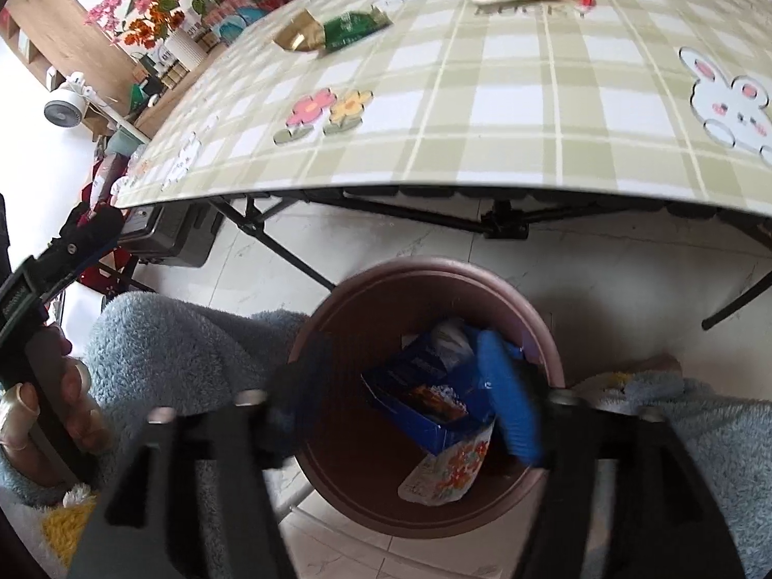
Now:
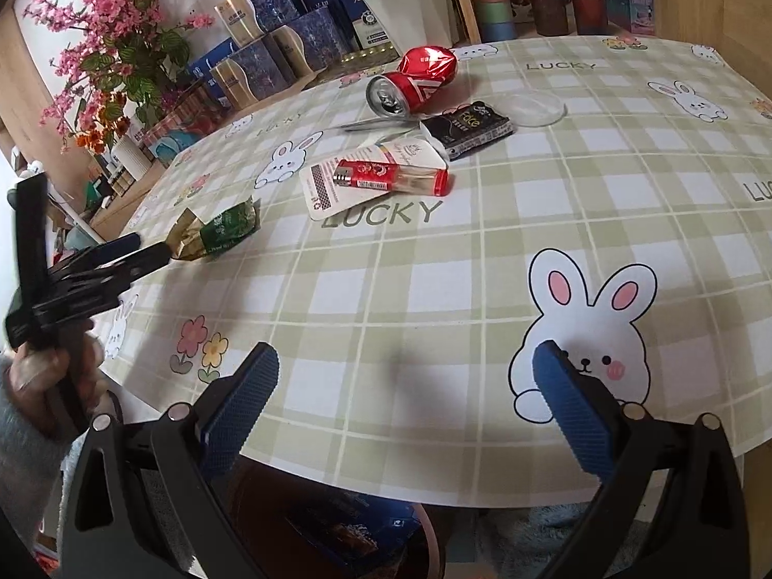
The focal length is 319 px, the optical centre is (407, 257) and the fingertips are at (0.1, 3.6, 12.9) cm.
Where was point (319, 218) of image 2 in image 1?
[477, 3]
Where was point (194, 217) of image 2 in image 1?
[311, 20]
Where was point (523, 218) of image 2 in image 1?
[662, 29]
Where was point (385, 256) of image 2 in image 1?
[552, 29]
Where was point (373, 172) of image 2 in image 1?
out of view
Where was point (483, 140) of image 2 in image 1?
out of view
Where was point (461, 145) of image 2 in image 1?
out of view
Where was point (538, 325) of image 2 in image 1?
[699, 85]
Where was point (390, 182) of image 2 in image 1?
out of view
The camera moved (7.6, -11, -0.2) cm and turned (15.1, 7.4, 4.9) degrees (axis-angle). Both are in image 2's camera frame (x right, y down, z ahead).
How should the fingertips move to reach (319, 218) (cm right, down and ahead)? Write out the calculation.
Same point in image 1: (477, 3)
Lens distortion: too large to triangulate
Depth ≈ 22.4 cm
Right of the camera = (x − centre x) × depth ÷ focal length = (319 − 407) × 22.4 ÷ 319 = -6.2 cm
Down from the camera = (y − centre y) × depth ÷ focal length = (218 − 257) × 22.4 ÷ 319 = -2.7 cm
From the fingertips = (right, down, depth) − fingertips = (-6.2, -2.7, 22.4) − (0.1, 3.6, 12.9) = (-6.3, -6.3, 9.5) cm
Would closing now pinch that exact spot? no
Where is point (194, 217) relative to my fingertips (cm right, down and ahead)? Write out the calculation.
Same point in image 1: (311, 20)
Lens distortion: too large to triangulate
Depth ≈ 26.7 cm
Right of the camera ≈ -21.4 cm
Down from the camera ≈ -4.0 cm
From the fingertips = (right, down, depth) − fingertips = (-21.4, -4.0, 26.7) − (0.1, 3.6, 12.9) = (-21.5, -7.6, 13.8) cm
Would closing now pinch that exact spot? no
